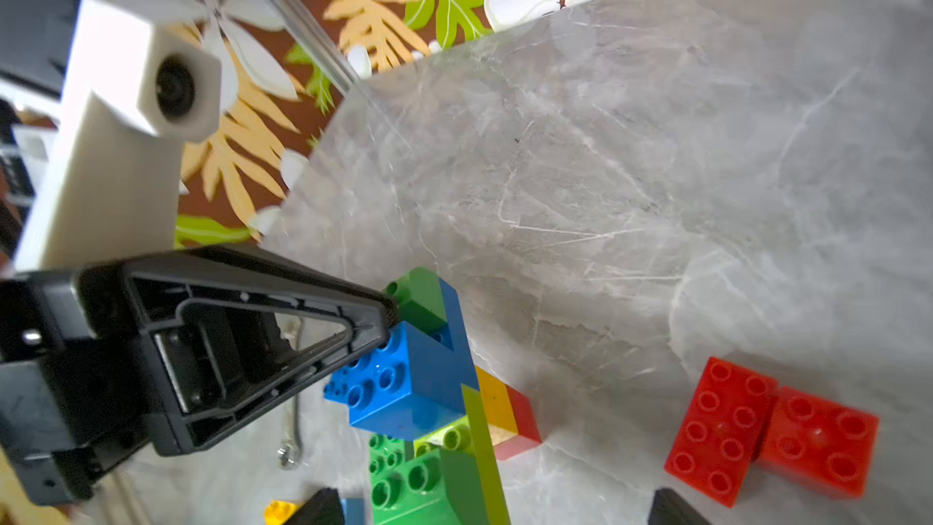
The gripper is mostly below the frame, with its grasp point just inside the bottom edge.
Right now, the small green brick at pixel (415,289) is 10.3 centimetres from the gripper tips.
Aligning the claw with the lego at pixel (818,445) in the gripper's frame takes 13.2 centimetres right and 2.2 centimetres down.
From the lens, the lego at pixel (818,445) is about 14.3 centimetres away.
